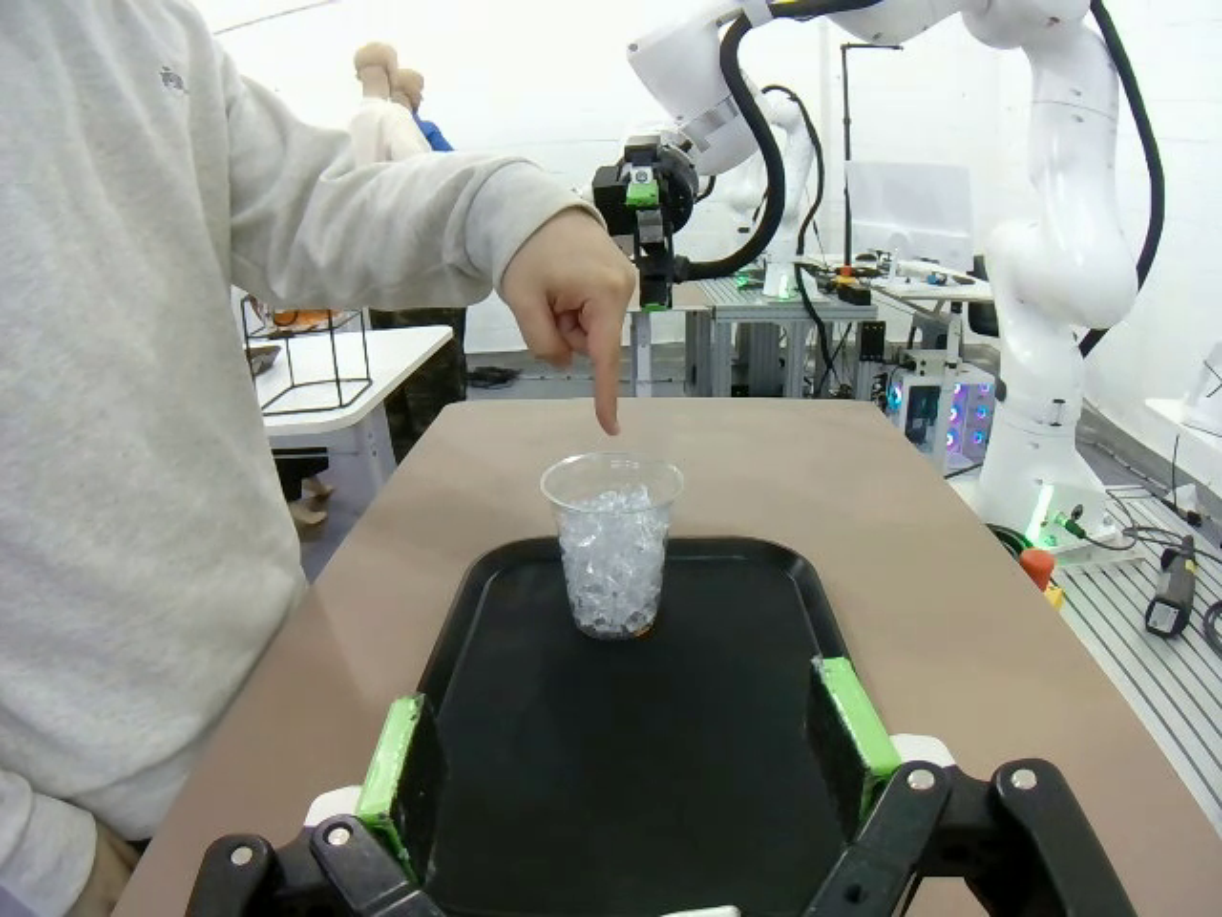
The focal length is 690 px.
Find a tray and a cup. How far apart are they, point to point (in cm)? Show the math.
Tray: pixel (634, 778), depth ≈ 34.9 cm
Cup: pixel (621, 539), depth ≈ 41.7 cm
Offset in the image plane ≈ 12.5 cm
Depth offset = 41.7 - 34.9 = 6.8 cm
Straight-line distance = sqrt(offset in the image plane^2 + depth offset^2) = sqrt(12.5^2 + 6.8^2) = 14.2 cm
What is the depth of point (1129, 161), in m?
2.206
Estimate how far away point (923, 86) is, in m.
3.358
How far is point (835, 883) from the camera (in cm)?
7.5
